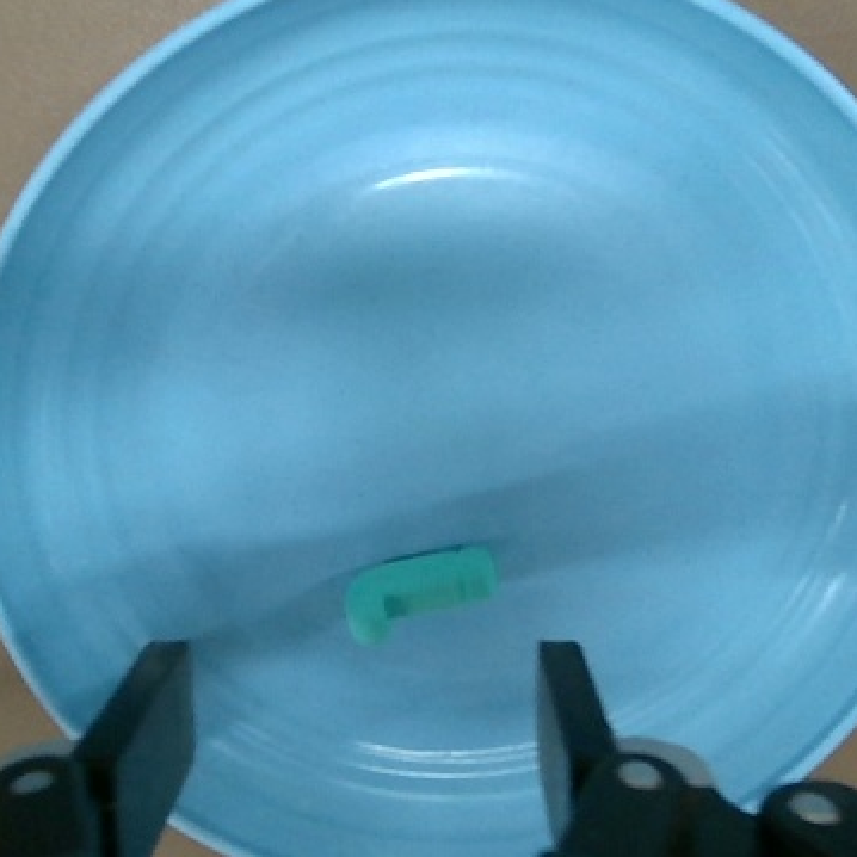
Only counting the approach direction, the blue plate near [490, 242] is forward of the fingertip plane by 0.028 m.
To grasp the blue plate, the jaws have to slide right.
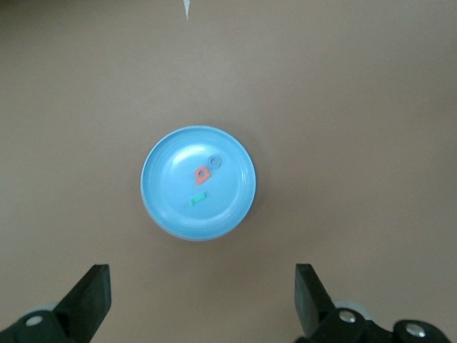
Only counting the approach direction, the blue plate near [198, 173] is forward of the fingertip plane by 0.392 m.
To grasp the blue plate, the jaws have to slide left.
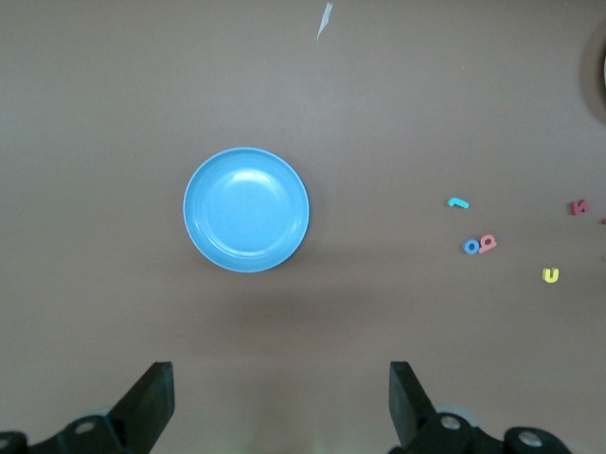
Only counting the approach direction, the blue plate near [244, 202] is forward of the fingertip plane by 0.435 m.
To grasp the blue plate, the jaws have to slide left.
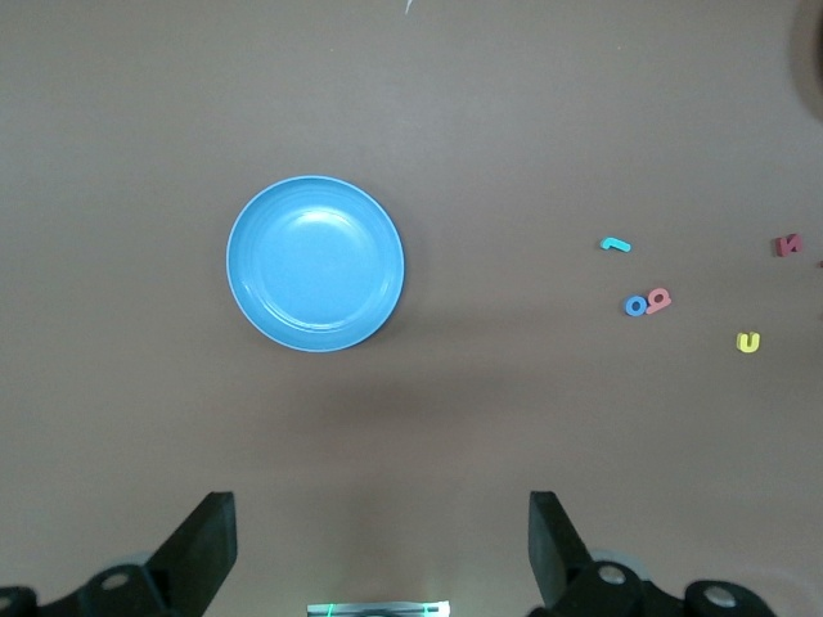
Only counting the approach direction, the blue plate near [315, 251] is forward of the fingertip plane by 0.414 m.
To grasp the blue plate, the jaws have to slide left.
